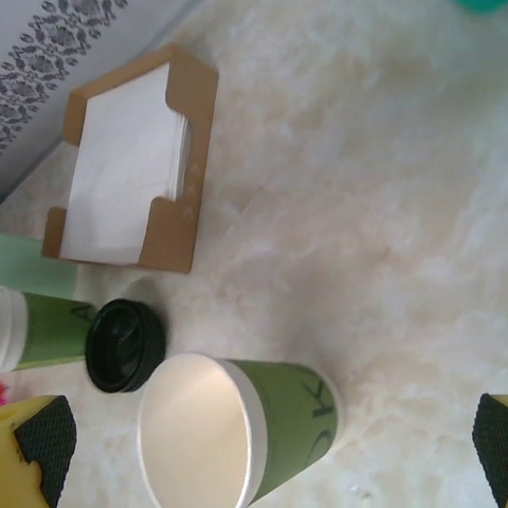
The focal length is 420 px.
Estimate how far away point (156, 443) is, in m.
0.24
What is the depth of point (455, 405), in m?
0.24
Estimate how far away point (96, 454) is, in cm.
45.7
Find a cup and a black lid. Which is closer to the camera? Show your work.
Cup: pixel (232, 428), depth: about 25.6 cm
Black lid: pixel (126, 344), depth: about 41.6 cm
Compare the depths: 25.6 < 41.6
Answer: cup
